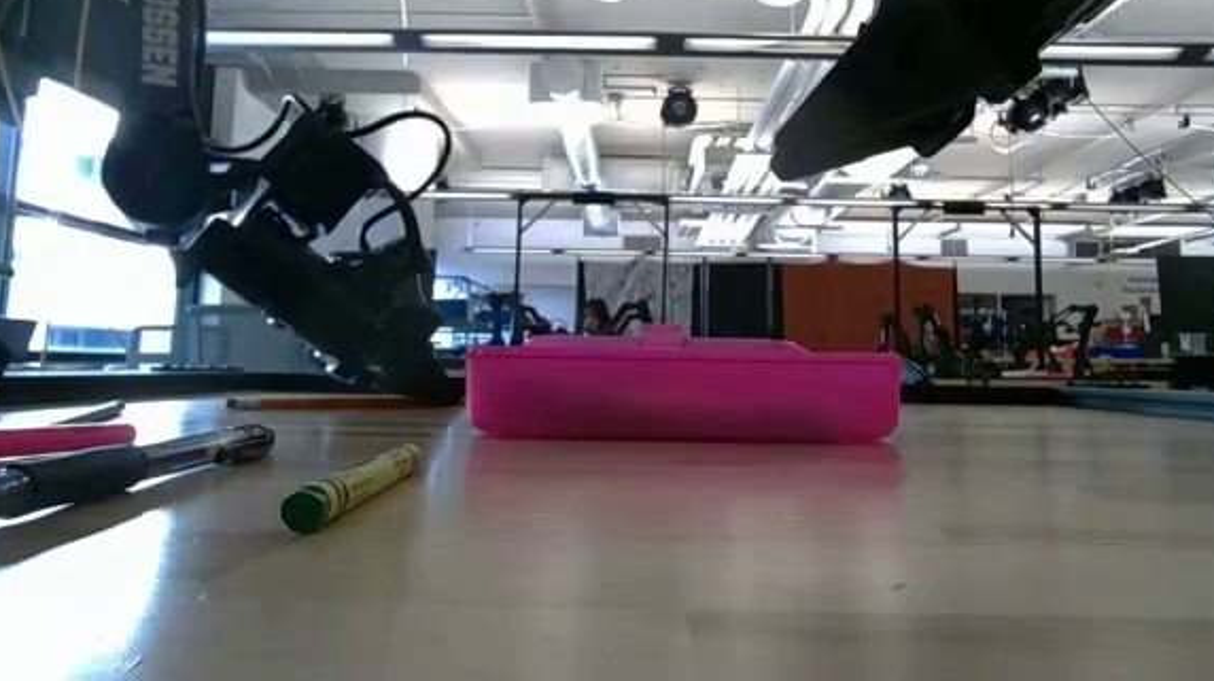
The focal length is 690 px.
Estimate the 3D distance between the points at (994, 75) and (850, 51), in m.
0.049
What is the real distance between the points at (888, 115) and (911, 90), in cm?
1.1
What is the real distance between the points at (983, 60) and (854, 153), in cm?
6.6
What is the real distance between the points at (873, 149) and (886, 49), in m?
0.051
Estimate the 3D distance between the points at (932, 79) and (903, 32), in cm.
2.2
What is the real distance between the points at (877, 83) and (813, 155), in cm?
4.3
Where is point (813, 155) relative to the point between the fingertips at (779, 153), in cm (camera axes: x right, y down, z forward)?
1.6, -0.1, 0.8
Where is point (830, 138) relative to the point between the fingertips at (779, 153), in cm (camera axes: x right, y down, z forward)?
1.5, -0.1, -2.1
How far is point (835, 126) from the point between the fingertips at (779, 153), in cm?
2.8
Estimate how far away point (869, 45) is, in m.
0.251
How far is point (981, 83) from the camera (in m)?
0.241
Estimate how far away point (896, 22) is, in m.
0.249
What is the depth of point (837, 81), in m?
0.256
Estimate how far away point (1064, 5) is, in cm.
19.6
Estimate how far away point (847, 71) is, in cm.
25.4
